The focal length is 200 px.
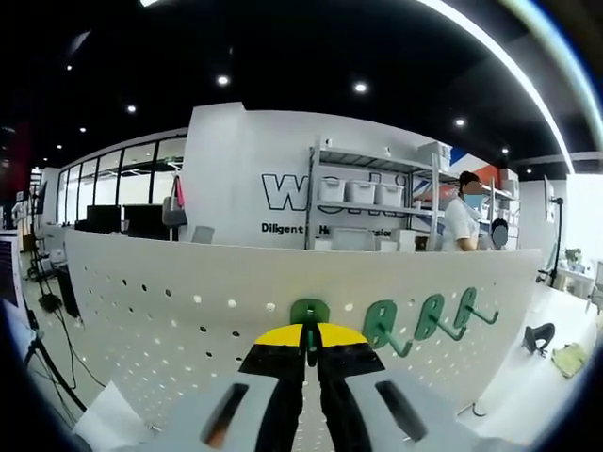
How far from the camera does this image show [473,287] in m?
0.14

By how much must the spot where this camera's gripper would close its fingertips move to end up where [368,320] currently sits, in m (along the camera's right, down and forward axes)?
(0.047, 0.013, 0.002)

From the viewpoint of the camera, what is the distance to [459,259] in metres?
0.13

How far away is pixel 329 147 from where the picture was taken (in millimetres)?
1899

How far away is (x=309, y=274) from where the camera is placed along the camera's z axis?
120mm

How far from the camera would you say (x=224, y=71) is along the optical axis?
68.81 inches

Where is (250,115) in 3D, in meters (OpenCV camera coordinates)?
(-0.772, -1.592, 2.332)

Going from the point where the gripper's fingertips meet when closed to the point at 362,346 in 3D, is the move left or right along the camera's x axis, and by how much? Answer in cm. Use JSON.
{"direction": "right", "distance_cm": 2.9}

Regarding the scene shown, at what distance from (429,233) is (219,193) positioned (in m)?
3.00

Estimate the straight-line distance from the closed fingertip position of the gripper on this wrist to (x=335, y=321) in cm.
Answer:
2.5

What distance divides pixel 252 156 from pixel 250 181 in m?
0.33

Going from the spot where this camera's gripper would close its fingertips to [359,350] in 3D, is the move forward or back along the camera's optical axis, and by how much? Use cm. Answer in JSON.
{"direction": "back", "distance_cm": 4.7}

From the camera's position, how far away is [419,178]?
2595 mm

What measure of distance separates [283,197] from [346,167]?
0.93m

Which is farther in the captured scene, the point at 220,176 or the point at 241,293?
the point at 220,176

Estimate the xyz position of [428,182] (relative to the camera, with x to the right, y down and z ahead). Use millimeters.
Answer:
(1887, -756, 2601)

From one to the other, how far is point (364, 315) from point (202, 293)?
0.11 m

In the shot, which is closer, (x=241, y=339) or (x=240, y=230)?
(x=241, y=339)

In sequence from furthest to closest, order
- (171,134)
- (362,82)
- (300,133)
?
(171,134) → (300,133) → (362,82)

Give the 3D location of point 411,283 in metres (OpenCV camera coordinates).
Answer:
(0.076, 0.038, 0.127)

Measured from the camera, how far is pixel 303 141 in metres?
2.45

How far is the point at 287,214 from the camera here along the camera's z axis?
8.288ft

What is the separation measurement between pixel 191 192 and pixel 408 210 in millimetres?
2633

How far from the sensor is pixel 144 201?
2.71 m

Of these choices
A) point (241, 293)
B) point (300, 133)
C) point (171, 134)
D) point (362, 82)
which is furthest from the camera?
point (171, 134)

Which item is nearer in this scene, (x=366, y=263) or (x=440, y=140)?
(x=366, y=263)

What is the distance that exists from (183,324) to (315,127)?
2764mm
